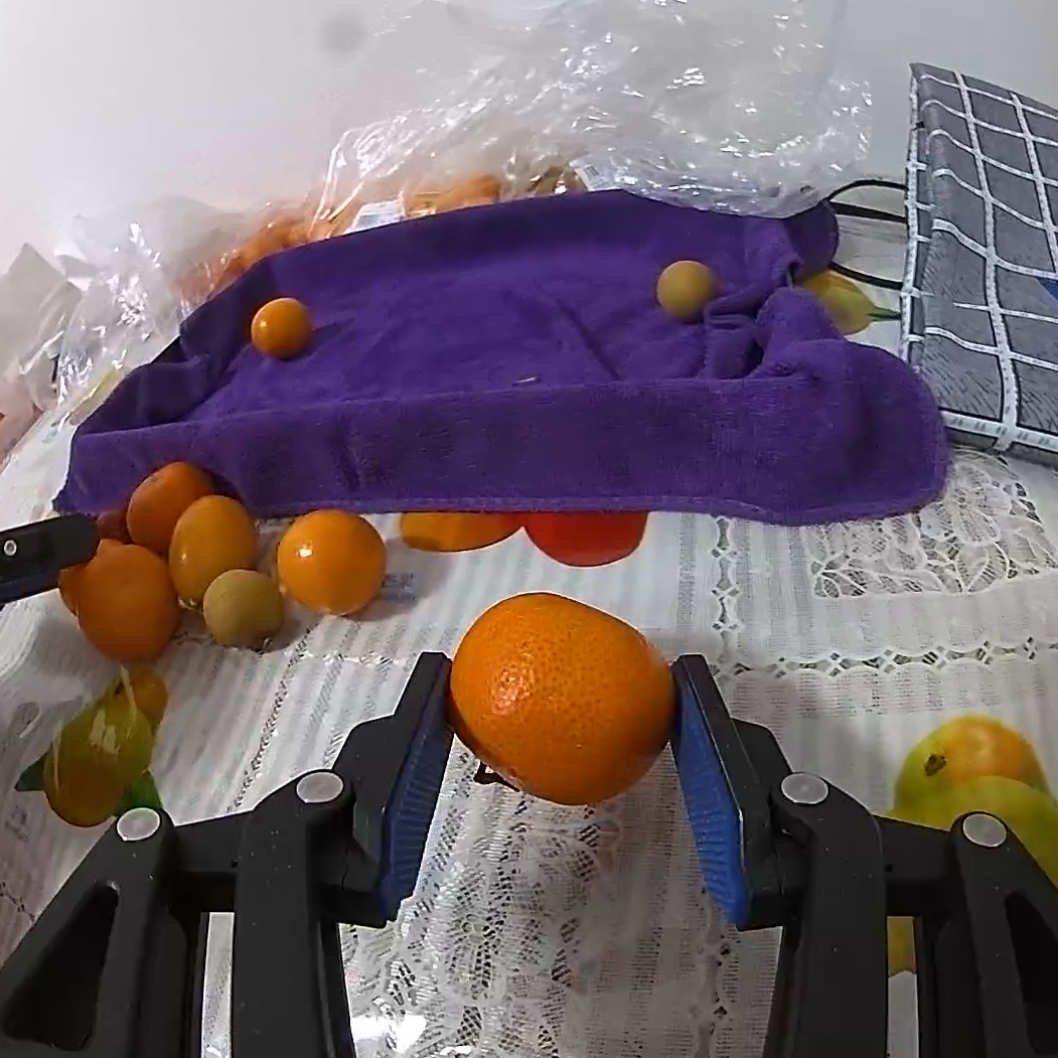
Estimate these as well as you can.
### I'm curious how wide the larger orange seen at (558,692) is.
40 mm.

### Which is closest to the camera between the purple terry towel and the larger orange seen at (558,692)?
The larger orange.

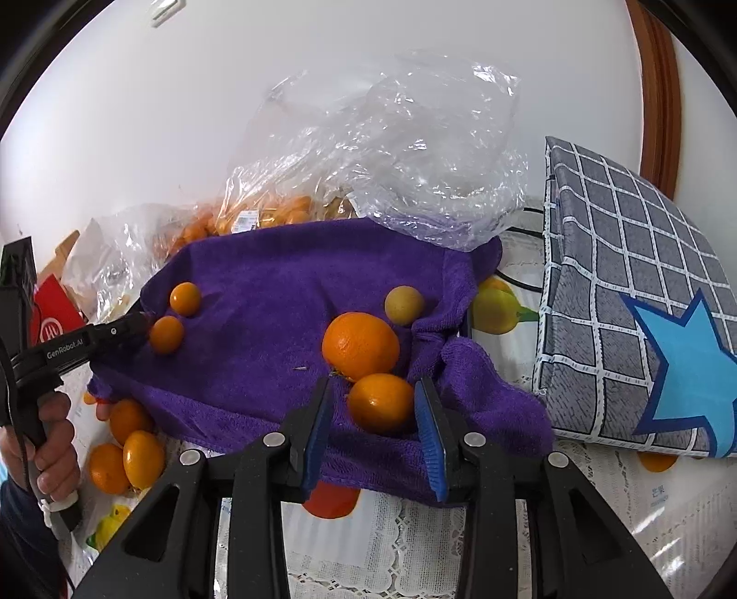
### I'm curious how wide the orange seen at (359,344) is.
42 mm.

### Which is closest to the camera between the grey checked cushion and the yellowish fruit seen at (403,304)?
The grey checked cushion.

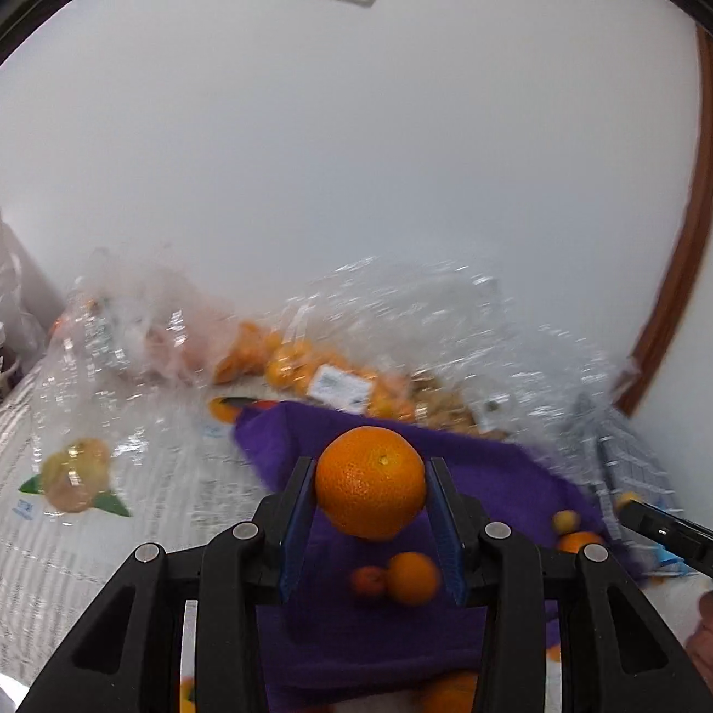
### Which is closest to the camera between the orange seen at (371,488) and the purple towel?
The orange.

